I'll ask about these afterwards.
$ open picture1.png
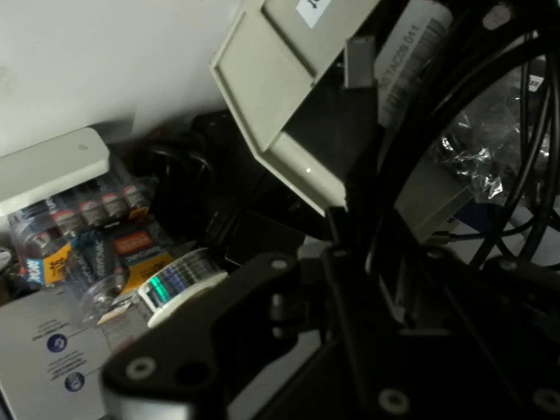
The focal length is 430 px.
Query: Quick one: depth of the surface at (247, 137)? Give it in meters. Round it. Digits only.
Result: 0.22
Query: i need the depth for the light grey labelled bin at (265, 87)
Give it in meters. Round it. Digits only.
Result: 0.21
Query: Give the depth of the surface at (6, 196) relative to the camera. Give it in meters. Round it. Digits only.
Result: 0.24
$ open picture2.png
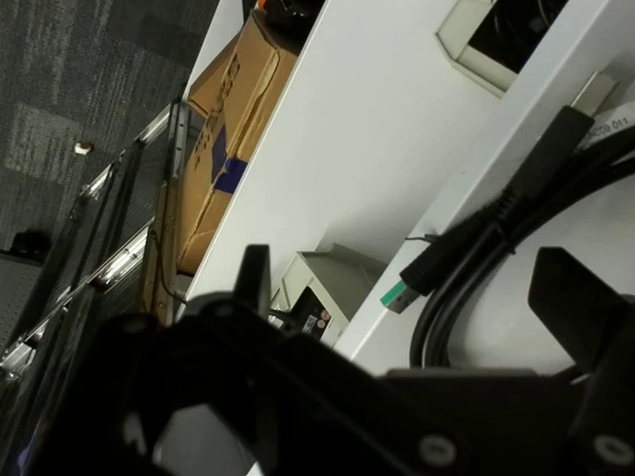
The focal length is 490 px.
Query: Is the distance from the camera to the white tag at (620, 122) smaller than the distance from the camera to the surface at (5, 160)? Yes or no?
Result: yes
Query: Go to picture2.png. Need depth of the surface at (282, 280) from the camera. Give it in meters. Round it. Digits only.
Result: 0.57
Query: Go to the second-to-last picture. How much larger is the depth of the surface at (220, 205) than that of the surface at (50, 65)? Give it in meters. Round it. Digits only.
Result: 0.16
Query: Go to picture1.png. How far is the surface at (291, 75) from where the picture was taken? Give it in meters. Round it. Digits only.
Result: 0.20
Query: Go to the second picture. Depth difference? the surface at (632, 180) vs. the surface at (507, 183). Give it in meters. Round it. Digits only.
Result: 0.03
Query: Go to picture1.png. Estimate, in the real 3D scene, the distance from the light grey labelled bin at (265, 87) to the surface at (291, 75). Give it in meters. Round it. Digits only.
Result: 0.02
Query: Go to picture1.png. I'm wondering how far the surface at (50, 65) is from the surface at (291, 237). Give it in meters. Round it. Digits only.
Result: 0.21
